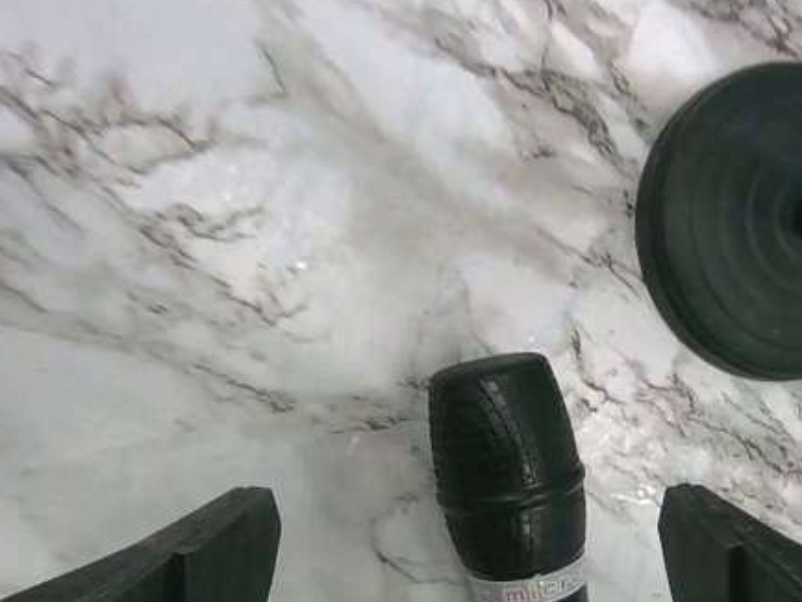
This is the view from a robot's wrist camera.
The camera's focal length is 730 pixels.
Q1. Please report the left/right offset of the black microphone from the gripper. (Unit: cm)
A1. right 0.8

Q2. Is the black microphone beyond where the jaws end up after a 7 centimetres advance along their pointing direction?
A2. no

